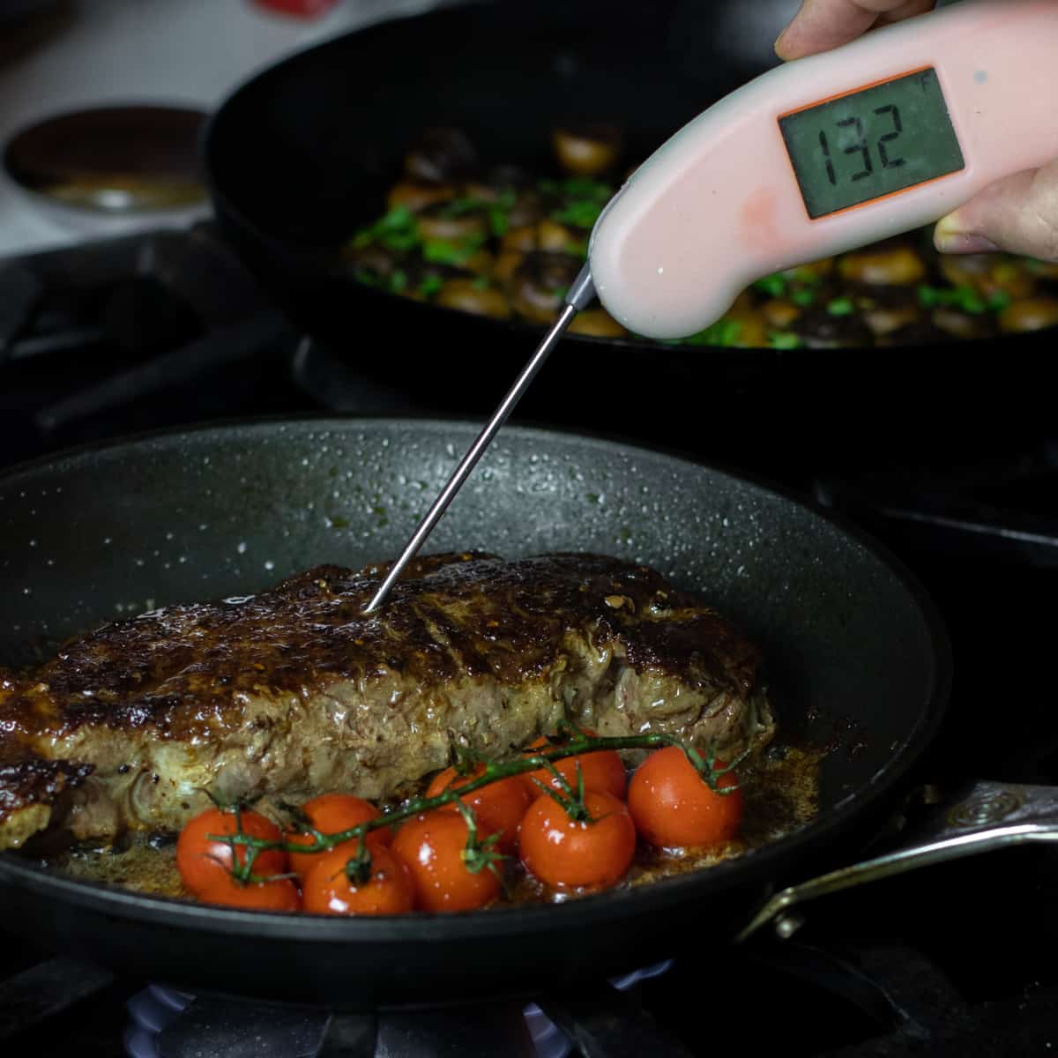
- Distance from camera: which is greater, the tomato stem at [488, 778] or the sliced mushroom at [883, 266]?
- the sliced mushroom
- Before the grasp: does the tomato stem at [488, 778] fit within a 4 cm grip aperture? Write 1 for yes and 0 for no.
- 1
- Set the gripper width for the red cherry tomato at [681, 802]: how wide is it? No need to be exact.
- roughly 3 cm
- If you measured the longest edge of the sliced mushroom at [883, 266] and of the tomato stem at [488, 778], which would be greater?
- the tomato stem
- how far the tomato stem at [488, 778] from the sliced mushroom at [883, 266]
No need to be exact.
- roughly 38 cm
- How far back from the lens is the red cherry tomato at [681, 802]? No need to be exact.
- roughly 52 cm
